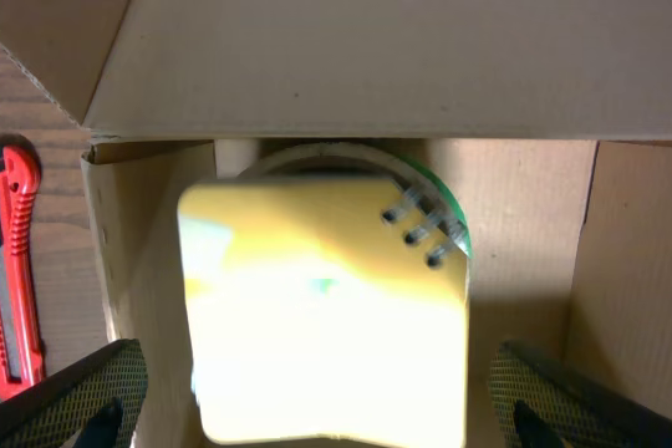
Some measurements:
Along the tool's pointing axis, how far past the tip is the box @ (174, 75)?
4.4 centimetres more.
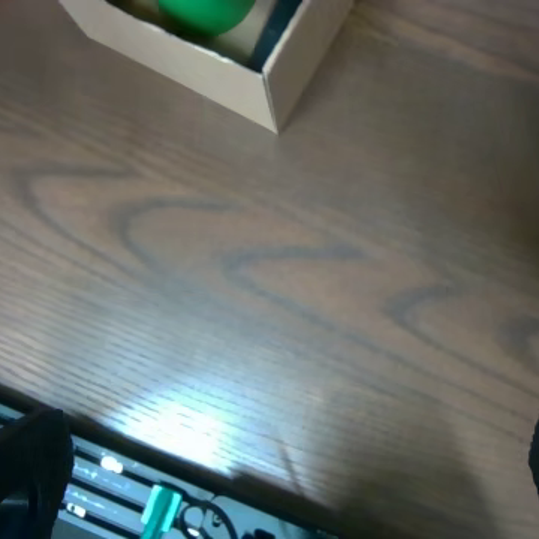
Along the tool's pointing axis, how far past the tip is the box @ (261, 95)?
29.0 centimetres more.
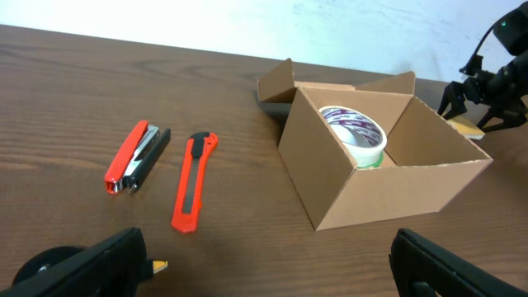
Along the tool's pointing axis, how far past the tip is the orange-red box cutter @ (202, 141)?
23.9 centimetres more.
